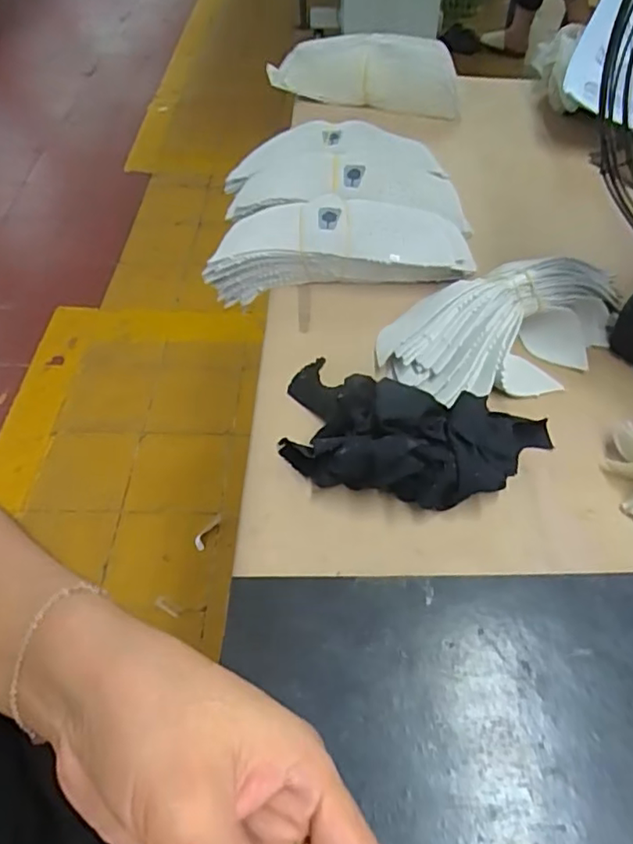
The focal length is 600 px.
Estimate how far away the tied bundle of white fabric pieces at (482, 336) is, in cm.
43.8
